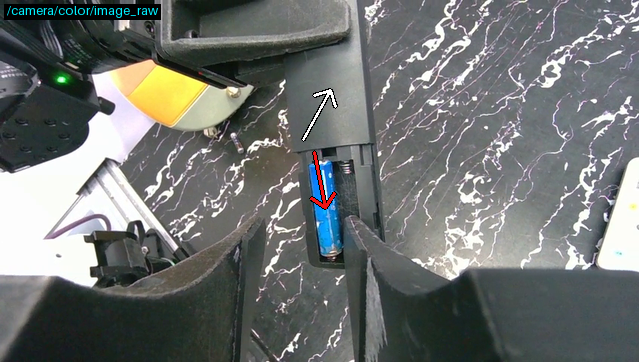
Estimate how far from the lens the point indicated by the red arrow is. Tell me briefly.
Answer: 0.137 m from the camera.
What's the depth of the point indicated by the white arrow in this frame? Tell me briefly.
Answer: The point indicated by the white arrow sits about 0.136 m away.
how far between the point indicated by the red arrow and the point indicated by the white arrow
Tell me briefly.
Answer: Roughly 0.049 m in a straight line.
